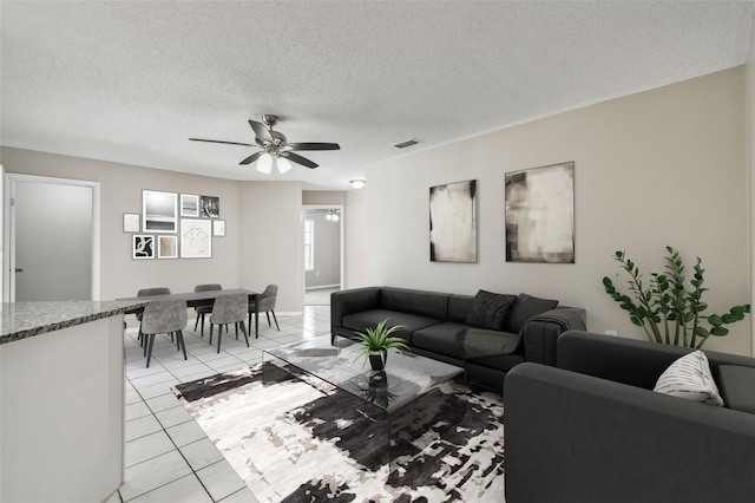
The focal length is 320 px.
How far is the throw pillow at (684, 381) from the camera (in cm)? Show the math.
Endpoints: (653, 389), (718, 389)
Physical size: about 27.8 cm
Apparent size = 718 - 653 = 65 px
Depth = focal length * physical size / apparent size = 320 * 27.8 / 65 = 136.9 cm
